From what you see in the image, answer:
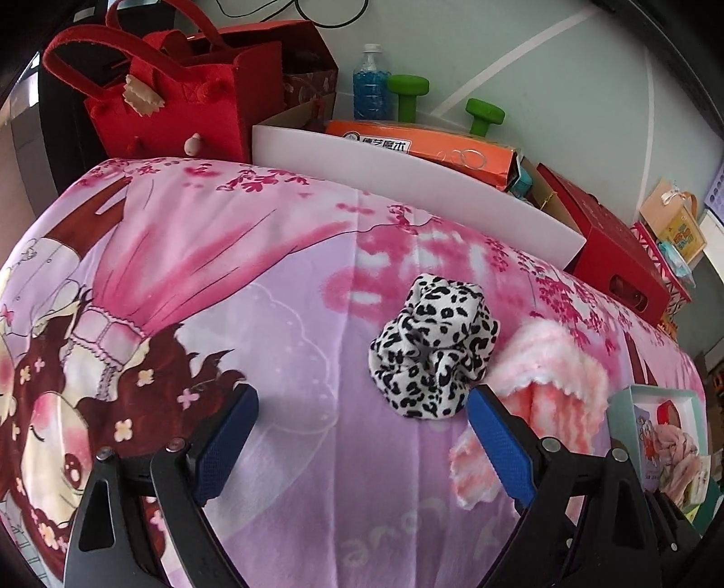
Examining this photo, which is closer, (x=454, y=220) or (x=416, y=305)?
(x=416, y=305)

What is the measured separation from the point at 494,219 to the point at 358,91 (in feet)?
1.165

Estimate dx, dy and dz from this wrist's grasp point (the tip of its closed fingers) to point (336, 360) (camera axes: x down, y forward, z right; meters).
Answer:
(-0.010, 0.011, -0.012)

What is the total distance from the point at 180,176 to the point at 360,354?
0.253m

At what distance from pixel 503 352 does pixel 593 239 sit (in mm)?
325

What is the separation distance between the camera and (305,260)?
0.583 feet

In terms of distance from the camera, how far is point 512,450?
0.071 meters

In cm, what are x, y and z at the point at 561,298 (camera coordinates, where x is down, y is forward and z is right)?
(-1.2, 21.9, 19.5)

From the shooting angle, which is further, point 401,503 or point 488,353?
point 488,353

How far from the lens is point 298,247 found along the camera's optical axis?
7.24 inches

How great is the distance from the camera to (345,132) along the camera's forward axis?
0.984 ft

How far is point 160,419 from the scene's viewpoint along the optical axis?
0.329 feet

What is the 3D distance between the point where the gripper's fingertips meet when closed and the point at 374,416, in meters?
0.017

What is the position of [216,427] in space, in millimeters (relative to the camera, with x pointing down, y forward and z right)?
(39, 78, -48)

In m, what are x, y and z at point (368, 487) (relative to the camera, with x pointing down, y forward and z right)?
(0.078, 0.106, 0.003)

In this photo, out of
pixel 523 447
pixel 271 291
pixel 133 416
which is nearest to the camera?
pixel 523 447

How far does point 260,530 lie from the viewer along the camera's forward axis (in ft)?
0.275

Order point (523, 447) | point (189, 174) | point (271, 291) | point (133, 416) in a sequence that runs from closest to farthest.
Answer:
1. point (523, 447)
2. point (133, 416)
3. point (271, 291)
4. point (189, 174)

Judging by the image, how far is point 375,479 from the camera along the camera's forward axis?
0.109 m

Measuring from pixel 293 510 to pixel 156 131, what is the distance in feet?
1.379

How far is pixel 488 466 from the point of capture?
110 millimetres

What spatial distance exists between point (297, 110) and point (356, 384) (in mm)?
397

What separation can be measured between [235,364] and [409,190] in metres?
0.232

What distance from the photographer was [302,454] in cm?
10.9

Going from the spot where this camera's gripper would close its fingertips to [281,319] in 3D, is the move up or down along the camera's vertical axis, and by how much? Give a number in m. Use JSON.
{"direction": "up", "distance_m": 0.031}

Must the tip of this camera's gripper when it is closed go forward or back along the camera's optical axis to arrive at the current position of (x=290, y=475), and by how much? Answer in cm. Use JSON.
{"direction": "back", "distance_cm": 2.8}
